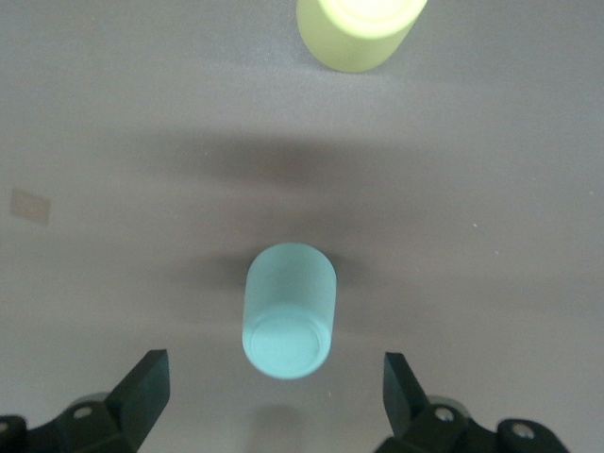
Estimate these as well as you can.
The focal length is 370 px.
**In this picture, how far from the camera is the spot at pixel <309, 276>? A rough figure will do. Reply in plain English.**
The range from the camera to the spot at pixel <309, 276> is 26 cm.

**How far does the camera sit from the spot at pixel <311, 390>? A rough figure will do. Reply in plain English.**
The camera sees the spot at pixel <311, 390> at a depth of 35 cm.

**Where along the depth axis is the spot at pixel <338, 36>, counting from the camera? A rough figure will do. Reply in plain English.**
The spot at pixel <338, 36> is at a depth of 19 cm.

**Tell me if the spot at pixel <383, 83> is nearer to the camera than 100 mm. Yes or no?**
no

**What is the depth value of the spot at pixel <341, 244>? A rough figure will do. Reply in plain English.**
From where the picture was taken, the spot at pixel <341, 244> is about 30 cm away.

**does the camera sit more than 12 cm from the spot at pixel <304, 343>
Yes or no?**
yes

